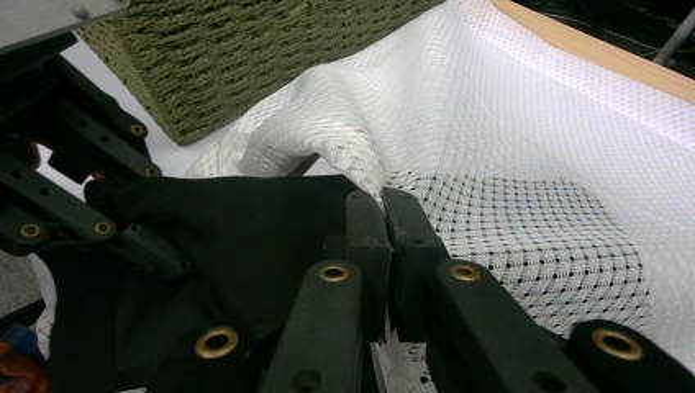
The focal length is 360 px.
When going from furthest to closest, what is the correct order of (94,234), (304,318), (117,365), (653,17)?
(653,17)
(117,365)
(94,234)
(304,318)

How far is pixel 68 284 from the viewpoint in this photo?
183 millimetres

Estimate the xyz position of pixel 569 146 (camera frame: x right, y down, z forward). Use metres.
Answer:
(0.182, -0.041, 0.288)

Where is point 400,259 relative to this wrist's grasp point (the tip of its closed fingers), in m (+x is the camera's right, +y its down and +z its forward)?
(0.003, 0.006, -0.031)

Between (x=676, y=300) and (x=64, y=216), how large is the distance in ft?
1.045

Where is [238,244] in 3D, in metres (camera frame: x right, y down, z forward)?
(-0.051, 0.023, 0.170)

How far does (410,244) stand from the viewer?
0.080 metres

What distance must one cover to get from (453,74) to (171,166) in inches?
10.46

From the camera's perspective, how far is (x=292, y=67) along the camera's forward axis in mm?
325

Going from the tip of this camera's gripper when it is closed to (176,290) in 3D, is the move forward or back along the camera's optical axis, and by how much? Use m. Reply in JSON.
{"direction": "forward", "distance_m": 0.063}

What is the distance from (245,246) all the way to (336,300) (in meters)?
0.114

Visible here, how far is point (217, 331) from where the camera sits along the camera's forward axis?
2.43 inches

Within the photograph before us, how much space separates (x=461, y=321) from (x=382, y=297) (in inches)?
0.96

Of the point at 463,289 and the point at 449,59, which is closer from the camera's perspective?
the point at 463,289

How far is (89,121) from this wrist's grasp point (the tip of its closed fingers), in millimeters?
137

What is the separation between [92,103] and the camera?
0.160 meters

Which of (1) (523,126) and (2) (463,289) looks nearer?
(2) (463,289)

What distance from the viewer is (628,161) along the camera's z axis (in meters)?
0.278

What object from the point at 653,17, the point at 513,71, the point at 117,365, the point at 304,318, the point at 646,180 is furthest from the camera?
the point at 653,17

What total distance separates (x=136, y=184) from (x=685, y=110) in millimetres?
425

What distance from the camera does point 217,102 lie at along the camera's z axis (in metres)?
0.291

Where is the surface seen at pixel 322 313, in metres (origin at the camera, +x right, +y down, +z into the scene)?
(-0.004, 0.020, 0.062)

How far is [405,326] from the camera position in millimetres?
82

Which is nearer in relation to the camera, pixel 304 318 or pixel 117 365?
pixel 304 318

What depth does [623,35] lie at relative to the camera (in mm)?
1421

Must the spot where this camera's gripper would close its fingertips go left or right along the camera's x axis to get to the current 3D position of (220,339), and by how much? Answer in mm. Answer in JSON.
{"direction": "left", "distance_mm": 31}

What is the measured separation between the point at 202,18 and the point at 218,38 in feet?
0.061
